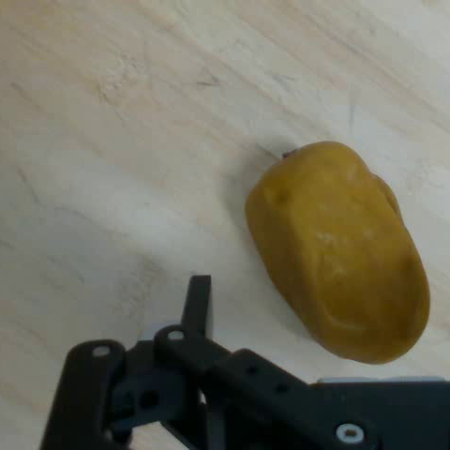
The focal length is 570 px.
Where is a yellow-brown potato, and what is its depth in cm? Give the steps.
Pixel: (340, 248)
Opposite edges: (293, 152), (389, 361)
Apparent size = sqrt((389 - 293)^2 + (361 - 152)^2) = 230 px
Real size: about 9.0 cm
Distance = focal length * real size / apparent size = 570 * 9.0 / 230 = 22.3 cm
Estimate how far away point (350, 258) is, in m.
0.210
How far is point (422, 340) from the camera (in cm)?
26.9
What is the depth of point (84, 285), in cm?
23.2
